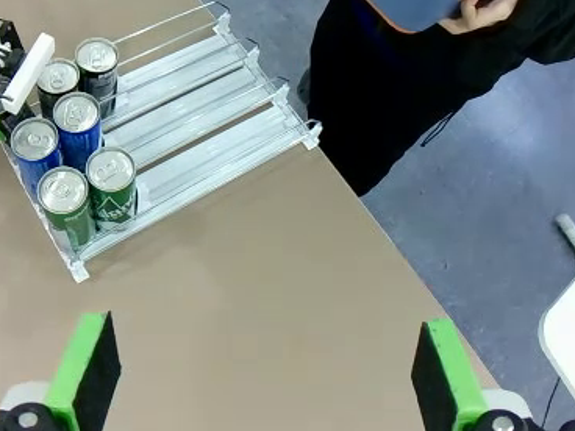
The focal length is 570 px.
(1) Along the viewing direction, how far away is the table located at <274, 255>, in centimetres? Just the number.
Solution: 71.1
(2) The surface at <457, 124> further away than the surface at <325, 241>? Write 1 for yes and 0 for no.
Solution: 1
(3) Roughly how much farther back than the surface at <85, 135> is the surface at <203, 71>, in centimetres? Just the number.
Solution: 21.9
